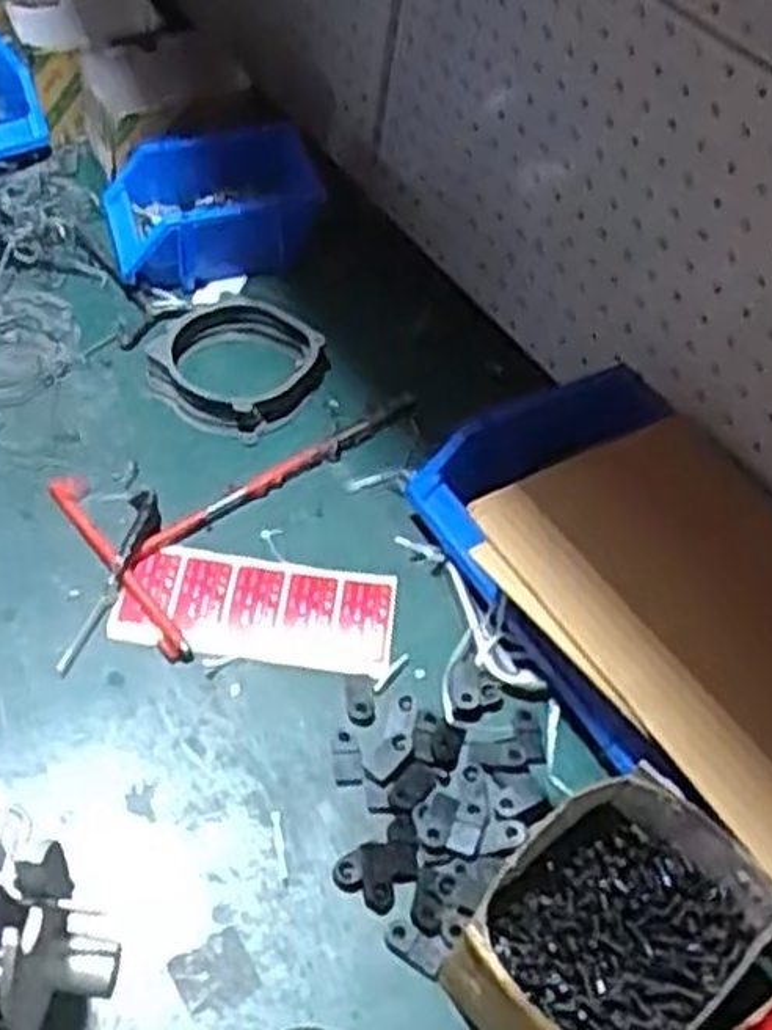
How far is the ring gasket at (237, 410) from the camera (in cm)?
89.7
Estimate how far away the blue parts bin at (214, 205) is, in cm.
97.1
